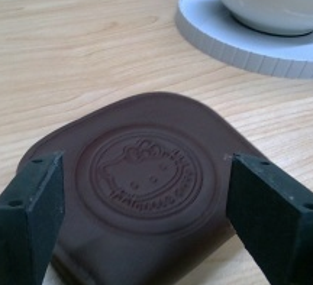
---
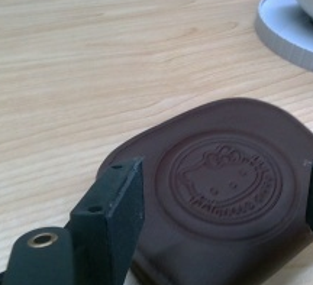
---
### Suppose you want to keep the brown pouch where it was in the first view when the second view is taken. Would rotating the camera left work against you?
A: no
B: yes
B

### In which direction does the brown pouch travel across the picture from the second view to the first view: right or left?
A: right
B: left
B

